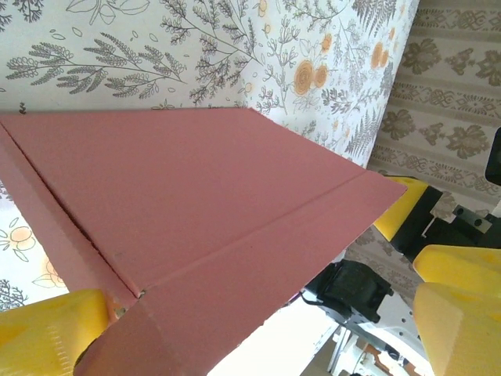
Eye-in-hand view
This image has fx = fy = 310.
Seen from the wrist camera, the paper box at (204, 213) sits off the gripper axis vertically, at 0.5 centimetres up.
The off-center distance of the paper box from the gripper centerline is 2.3 centimetres to the left.
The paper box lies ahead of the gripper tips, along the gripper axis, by 4.3 centimetres.
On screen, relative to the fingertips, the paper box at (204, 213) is higher.
